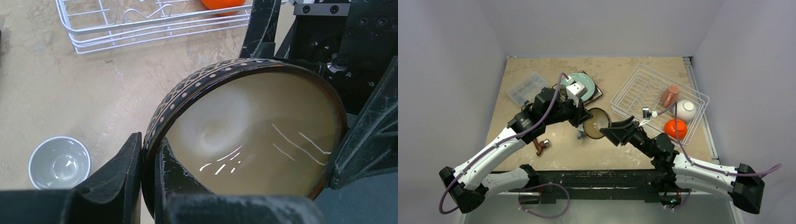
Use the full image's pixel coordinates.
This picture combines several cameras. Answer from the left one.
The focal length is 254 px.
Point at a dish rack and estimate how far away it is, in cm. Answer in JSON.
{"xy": [87, 14], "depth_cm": 46.2}
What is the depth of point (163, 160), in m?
0.101
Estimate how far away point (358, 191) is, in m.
0.505
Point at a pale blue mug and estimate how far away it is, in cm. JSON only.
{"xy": [58, 162], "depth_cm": 32.8}
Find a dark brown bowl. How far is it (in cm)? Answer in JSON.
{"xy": [252, 126], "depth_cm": 16.8}
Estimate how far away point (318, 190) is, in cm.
15.0
